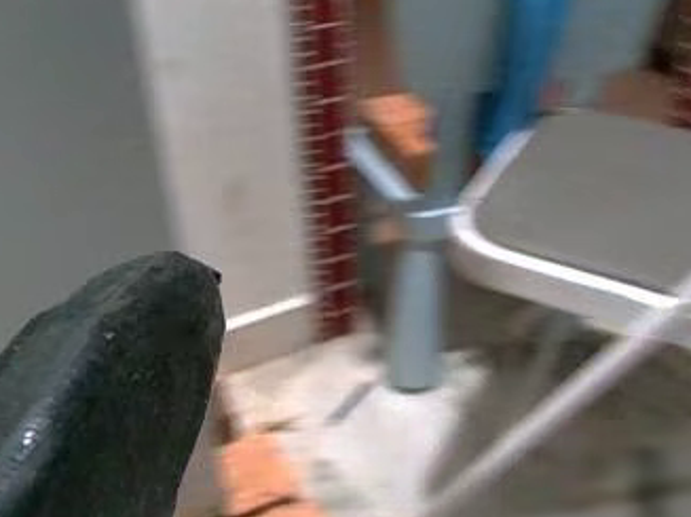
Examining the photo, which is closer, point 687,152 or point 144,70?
point 144,70

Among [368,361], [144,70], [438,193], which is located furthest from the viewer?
[368,361]

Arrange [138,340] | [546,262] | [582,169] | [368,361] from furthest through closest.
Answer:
[368,361]
[582,169]
[546,262]
[138,340]

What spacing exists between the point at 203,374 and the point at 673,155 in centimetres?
94.7

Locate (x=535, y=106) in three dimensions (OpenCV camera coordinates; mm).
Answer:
(232, -184, 1018)

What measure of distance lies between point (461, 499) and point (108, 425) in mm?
945

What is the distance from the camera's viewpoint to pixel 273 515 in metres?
0.844

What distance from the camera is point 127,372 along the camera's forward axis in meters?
0.078

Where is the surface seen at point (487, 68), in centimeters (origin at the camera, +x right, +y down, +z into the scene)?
(16.8, -22.3, 99.2)

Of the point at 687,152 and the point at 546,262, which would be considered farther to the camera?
the point at 687,152

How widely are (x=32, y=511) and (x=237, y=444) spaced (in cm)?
87.7

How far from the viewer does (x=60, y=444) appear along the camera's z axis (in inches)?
2.61

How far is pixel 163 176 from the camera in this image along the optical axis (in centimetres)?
62.8

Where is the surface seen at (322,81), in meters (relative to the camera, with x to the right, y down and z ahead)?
(-0.027, -0.228, 1.106)

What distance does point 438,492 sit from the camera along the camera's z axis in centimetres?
108.3

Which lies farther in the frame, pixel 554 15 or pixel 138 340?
pixel 554 15

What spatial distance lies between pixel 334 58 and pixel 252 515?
572 mm

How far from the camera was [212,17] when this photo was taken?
101.9cm

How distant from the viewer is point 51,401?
0.068 metres

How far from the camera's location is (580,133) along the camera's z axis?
1.002 meters

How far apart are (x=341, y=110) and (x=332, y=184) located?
10.9 centimetres

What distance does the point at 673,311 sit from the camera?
0.723 metres

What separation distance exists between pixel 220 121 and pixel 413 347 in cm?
40.7
